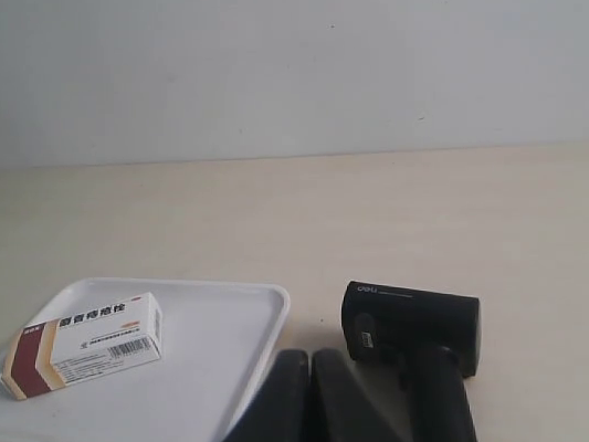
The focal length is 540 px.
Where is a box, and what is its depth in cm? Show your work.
Pixel: (101, 341)
Edges: (71, 316), (89, 378)
Apparent span = sqrt((89 - 71)**2 + (378 - 316)**2) = 65 px
Physical span ~ 5.6 cm
Depth = focal length * physical span / apparent span = 540 * 5.6 / 65 = 46.5 cm
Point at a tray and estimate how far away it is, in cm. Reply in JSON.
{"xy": [155, 417], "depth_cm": 40.8}
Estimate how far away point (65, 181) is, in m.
0.779
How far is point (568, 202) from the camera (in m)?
0.521
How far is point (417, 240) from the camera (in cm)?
51.9
